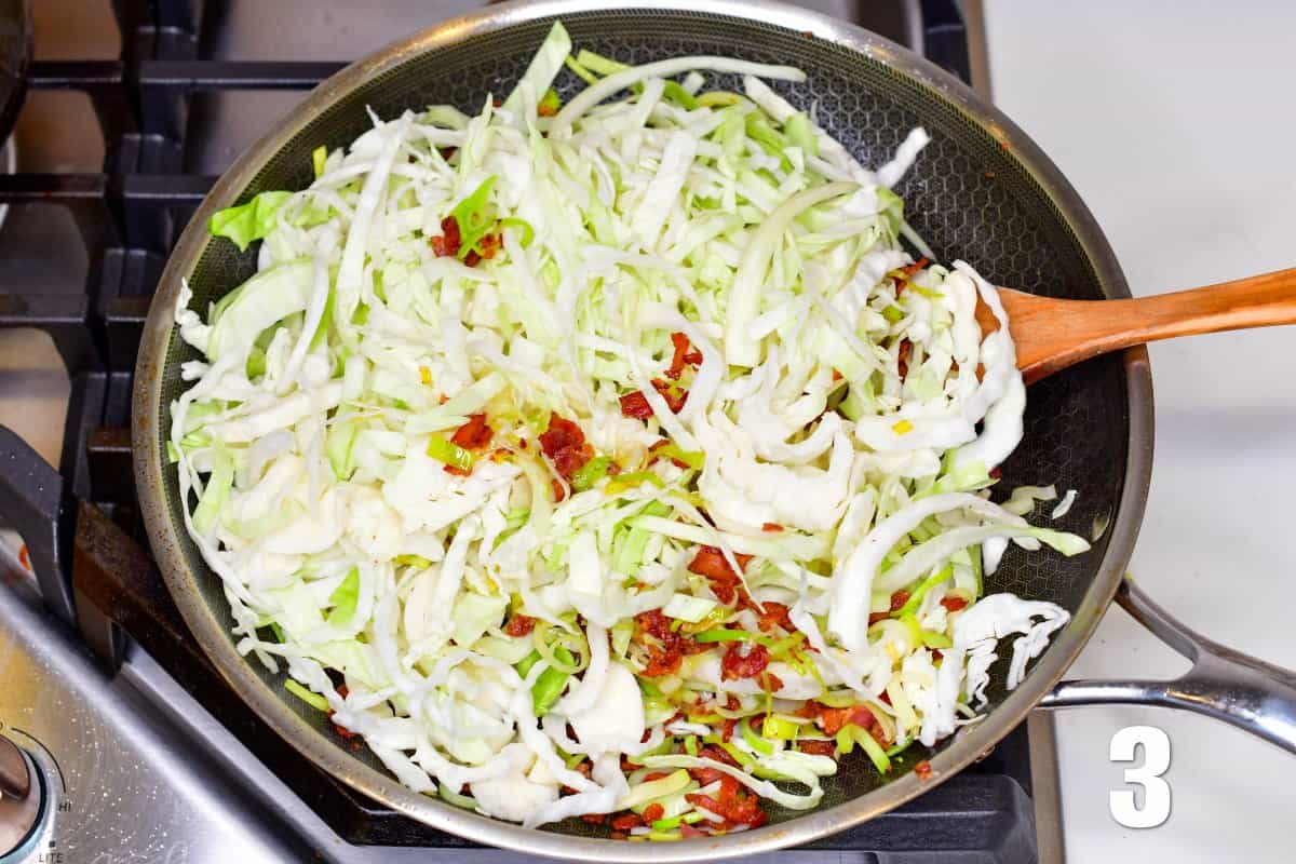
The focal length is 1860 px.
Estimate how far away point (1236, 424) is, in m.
0.652
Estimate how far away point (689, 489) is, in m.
0.579
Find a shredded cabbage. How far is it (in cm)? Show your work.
Pixel: (609, 453)
Endpoints: (181, 329), (1082, 550)
Span in the image = √((1082 − 181)² + (550 − 329)²) = 928 px
Physical span ≈ 28.5 cm
Depth = focal length × physical span / span in the image = 1860 × 28.5 / 928 = 57.1 cm
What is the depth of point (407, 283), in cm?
58.9
